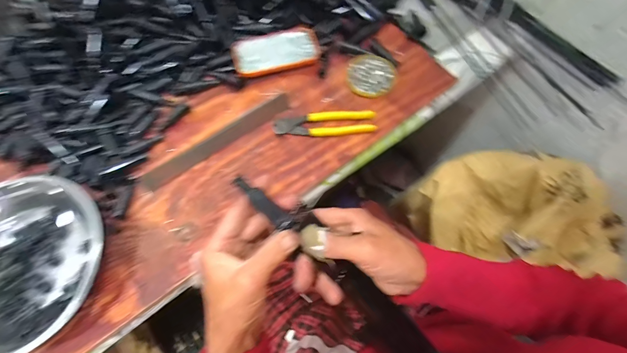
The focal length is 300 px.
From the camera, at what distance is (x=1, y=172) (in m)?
0.496

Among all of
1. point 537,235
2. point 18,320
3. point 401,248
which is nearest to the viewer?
point 401,248

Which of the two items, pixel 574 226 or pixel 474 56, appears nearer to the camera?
pixel 474 56

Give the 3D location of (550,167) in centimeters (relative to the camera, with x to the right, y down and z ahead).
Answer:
(50.7, -2.0, 63.6)

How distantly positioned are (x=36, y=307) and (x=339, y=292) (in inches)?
16.49

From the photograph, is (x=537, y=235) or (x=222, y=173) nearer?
(x=222, y=173)

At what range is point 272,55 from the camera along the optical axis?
1.833 feet

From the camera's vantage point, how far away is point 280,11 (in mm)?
575

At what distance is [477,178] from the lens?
2.306 feet

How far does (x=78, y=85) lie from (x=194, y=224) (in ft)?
1.042

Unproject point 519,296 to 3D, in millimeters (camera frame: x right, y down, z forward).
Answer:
(210, 123, 303)

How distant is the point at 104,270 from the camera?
41.6 centimetres

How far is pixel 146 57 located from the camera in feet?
1.728

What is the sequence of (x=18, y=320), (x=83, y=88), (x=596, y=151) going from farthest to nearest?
(x=596, y=151) > (x=83, y=88) > (x=18, y=320)

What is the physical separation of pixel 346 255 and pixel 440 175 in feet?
1.708

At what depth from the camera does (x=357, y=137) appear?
19.26 inches

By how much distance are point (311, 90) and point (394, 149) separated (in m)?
0.710

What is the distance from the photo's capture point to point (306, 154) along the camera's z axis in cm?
47.8

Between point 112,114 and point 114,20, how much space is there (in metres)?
0.177

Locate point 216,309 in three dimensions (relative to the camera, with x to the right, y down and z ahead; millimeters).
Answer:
(-87, 119, 266)

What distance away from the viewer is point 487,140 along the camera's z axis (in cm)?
91.1

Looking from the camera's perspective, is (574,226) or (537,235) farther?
(537,235)

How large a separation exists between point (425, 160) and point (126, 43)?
0.983 meters
